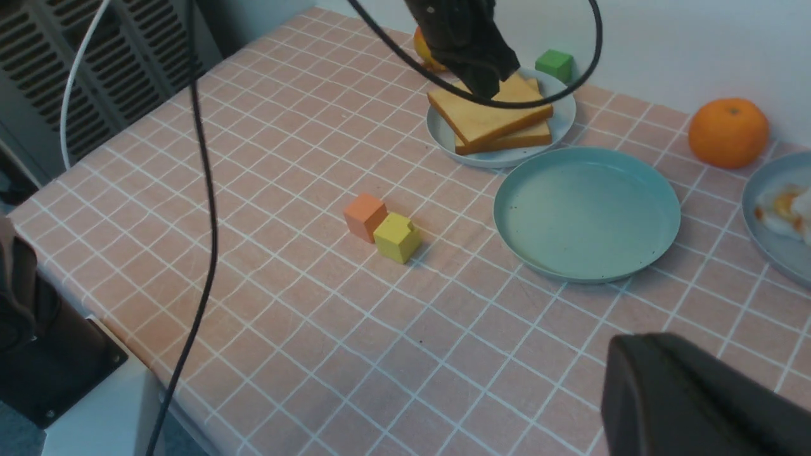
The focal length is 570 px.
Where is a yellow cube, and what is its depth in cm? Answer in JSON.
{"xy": [398, 241], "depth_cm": 59.7}
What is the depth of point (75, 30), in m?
0.951
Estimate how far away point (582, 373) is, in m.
0.503
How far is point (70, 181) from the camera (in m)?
0.819
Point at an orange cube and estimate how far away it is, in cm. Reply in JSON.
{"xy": [364, 213], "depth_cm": 63.0}
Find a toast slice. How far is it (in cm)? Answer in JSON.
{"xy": [479, 122], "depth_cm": 69.6}
